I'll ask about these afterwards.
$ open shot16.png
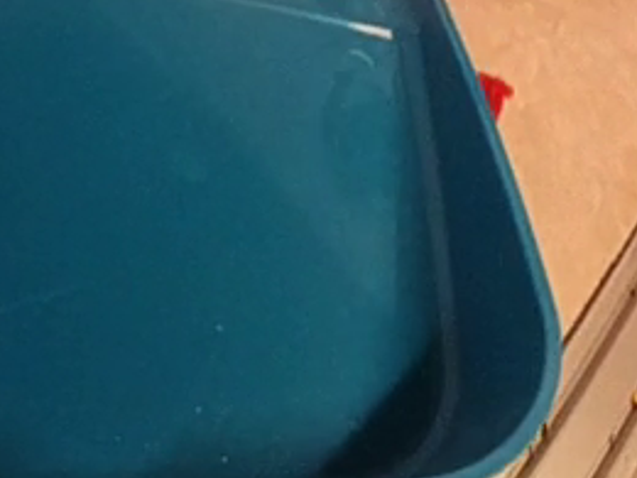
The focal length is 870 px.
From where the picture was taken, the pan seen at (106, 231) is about 13 cm away.
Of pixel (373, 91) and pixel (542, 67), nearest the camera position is pixel (373, 91).
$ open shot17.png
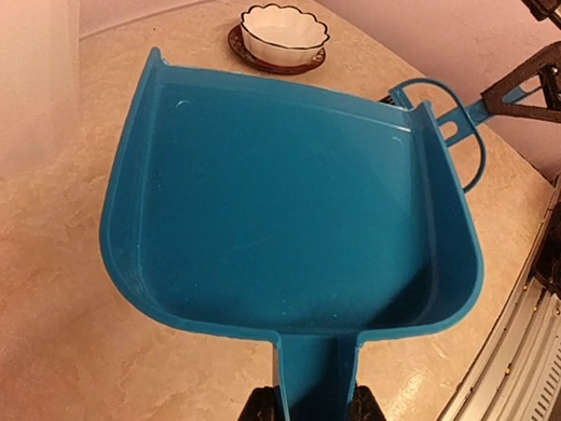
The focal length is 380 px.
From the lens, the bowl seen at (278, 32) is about 59 cm away.
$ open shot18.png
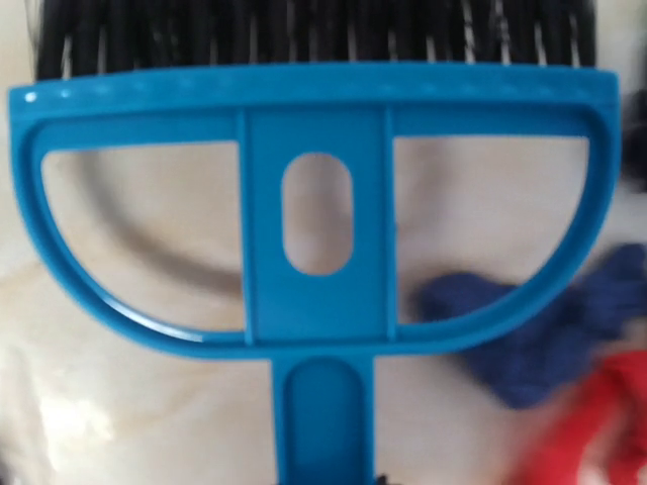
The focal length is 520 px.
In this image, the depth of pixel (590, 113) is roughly 8 cm.
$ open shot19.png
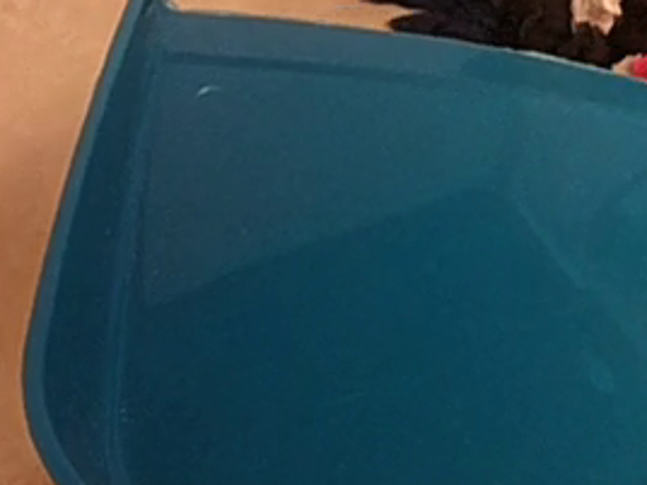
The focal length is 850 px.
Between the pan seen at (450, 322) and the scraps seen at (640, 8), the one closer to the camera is the pan.
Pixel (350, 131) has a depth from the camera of 14 cm.
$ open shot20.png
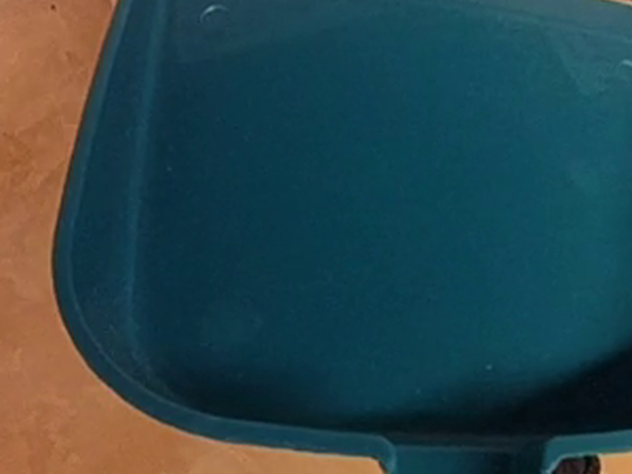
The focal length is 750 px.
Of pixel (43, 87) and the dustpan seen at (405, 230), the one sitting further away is pixel (43, 87).
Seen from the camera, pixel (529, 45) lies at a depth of 15 cm.
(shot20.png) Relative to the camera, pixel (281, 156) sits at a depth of 13 cm.
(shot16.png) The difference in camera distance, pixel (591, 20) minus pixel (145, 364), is 36 cm.
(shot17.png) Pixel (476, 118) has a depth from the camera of 27 cm.
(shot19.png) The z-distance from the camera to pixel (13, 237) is 27 cm.
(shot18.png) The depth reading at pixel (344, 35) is 8 cm.
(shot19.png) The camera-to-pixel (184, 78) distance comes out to 15 cm.
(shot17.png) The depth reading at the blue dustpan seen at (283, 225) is 12 cm.
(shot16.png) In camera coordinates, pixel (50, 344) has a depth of 12 cm.
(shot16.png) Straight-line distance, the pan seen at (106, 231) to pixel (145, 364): 2 cm.
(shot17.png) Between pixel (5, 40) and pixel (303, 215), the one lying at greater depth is pixel (5, 40).
